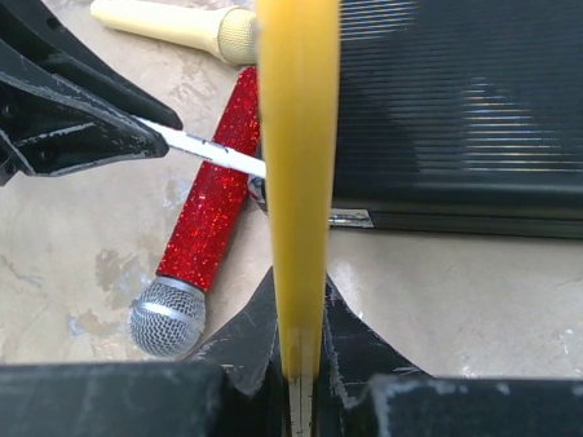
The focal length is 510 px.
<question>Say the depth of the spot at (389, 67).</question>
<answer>13.0 inches</answer>
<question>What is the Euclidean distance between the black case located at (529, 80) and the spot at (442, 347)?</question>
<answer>6.5 inches</answer>
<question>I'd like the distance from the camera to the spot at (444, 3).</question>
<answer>13.4 inches</answer>
